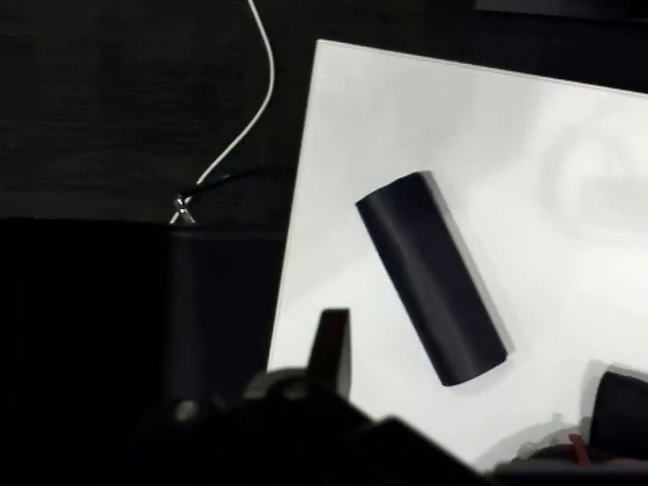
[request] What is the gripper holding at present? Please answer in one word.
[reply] Nothing
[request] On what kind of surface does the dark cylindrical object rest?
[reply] It rests on a flat, white surface with straight edges.
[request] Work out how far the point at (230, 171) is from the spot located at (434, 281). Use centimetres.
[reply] Approximately 91.8 centimetres.
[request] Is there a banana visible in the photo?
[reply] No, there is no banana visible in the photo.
